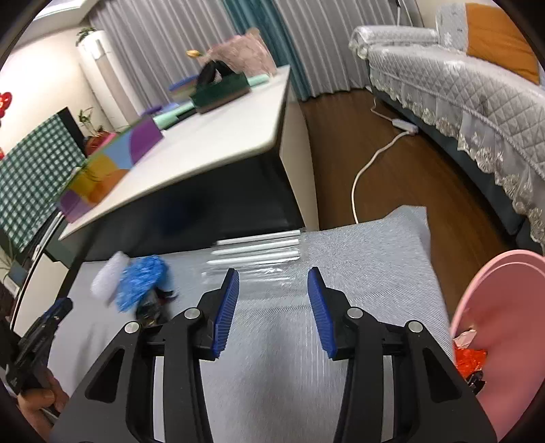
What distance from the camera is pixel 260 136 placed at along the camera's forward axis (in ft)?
0.532

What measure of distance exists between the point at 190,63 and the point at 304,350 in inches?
86.85

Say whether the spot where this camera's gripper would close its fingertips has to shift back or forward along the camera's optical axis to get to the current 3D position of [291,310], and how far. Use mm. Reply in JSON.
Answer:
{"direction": "forward", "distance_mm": 27}

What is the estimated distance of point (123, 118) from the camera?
1.349 meters

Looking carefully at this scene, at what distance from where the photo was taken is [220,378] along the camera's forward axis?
5.17 inches

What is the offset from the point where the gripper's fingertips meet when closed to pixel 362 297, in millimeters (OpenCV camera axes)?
(67, 20, 13)

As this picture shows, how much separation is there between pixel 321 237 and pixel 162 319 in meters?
0.182

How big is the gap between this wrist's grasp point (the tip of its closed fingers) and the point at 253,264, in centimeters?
7.3

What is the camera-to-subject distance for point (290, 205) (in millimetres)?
193

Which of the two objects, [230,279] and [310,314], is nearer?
[230,279]

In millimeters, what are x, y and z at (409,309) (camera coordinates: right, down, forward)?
(100, 62, 120)

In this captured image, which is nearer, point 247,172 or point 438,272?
point 247,172

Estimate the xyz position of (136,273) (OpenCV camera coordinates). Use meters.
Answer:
(-0.157, 0.057, 0.200)

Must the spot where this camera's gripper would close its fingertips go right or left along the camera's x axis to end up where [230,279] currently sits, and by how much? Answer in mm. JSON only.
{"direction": "left", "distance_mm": 23}

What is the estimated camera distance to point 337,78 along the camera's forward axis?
149.5cm

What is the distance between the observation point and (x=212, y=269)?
21.4 centimetres

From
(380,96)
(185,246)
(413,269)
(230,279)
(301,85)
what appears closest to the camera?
(230,279)

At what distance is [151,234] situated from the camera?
0.236 m

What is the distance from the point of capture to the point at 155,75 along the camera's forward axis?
1.473 meters

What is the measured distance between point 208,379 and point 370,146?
97.1 centimetres

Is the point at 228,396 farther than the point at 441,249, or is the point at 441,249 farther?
the point at 441,249

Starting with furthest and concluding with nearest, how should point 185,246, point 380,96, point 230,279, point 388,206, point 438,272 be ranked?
point 380,96
point 388,206
point 438,272
point 185,246
point 230,279

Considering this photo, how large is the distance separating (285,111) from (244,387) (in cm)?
30.0

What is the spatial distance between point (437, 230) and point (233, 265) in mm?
550

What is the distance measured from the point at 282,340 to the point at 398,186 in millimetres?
661

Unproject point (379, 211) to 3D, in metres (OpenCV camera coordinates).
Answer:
(0.321, -0.036, 0.567)

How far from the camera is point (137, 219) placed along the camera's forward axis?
21.8cm
